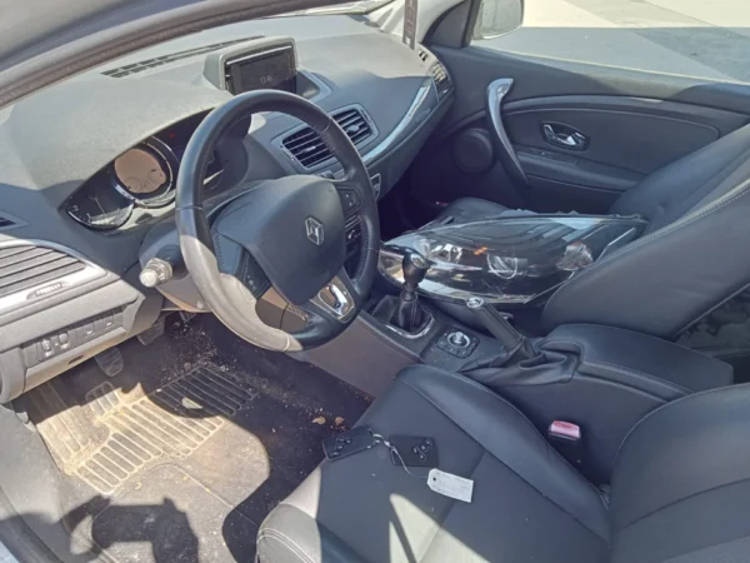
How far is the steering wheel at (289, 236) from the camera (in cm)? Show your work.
Opposite edges: (278, 90), (278, 352)
Actual size ≈ 37.7 cm
Size in the image = 352 − 90 = 262 px
Focal length ≈ 610 px
Depth = focal length × actual size ÷ size in the image = 610 × 37.7 ÷ 262 = 87.8 cm
